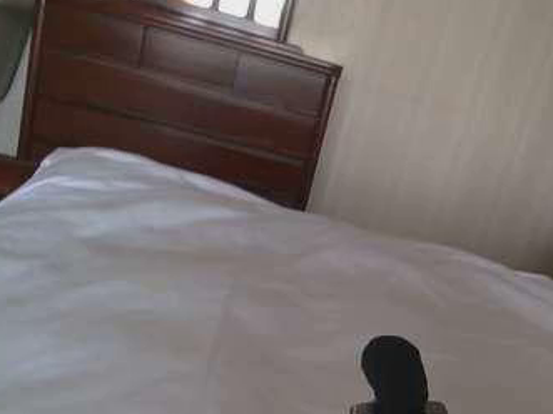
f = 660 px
Is the distance from the camera to the spot at pixel (x=114, y=126) smaller than the distance from the camera to the spot at pixel (x=538, y=376)?
nope

Is the distance from the camera to the spot at pixel (x=396, y=54) smaller than the distance from the camera to the spot at pixel (x=221, y=306)?
nope

Is the distance from the camera to the spot at pixel (x=438, y=156) smaller than the distance from the camera to the spot at pixel (x=239, y=172)?
nope

Camera-to-spot at pixel (x=152, y=104) range?
~2.67 m

